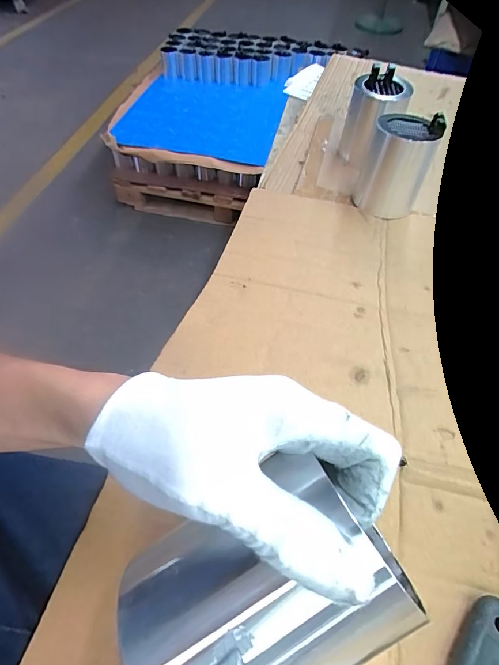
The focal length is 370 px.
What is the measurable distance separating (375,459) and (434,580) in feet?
0.510

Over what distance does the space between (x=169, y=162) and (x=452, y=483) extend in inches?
60.51

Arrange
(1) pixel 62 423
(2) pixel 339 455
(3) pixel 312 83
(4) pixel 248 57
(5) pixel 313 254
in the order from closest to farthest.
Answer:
(2) pixel 339 455 < (1) pixel 62 423 < (5) pixel 313 254 < (3) pixel 312 83 < (4) pixel 248 57

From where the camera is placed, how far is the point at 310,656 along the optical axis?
14.7 cm

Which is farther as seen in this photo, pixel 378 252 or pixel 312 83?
pixel 312 83

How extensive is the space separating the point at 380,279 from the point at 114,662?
427 mm

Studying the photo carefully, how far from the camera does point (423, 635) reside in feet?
0.703

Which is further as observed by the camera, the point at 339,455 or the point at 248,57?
the point at 248,57

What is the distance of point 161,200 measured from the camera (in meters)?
1.641

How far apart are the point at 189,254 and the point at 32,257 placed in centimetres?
68.7

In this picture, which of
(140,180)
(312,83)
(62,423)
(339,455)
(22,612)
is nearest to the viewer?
(339,455)

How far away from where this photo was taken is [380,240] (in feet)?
1.683

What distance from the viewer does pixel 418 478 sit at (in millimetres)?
260

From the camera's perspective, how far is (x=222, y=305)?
39.9 centimetres

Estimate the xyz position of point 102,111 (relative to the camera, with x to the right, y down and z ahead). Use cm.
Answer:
(-89.7, -135.1, 225.2)

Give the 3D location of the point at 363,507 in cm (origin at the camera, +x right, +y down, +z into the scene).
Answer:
(4.3, 6.6, 13.8)

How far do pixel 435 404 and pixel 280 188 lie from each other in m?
0.414

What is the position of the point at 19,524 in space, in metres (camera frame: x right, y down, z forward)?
(-0.192, 0.159, 0.306)

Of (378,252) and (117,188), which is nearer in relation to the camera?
(378,252)

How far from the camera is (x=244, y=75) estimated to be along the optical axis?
73.51 inches

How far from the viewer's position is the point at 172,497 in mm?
130

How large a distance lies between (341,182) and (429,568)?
54.0 centimetres

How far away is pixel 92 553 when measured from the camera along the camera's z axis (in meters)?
0.237
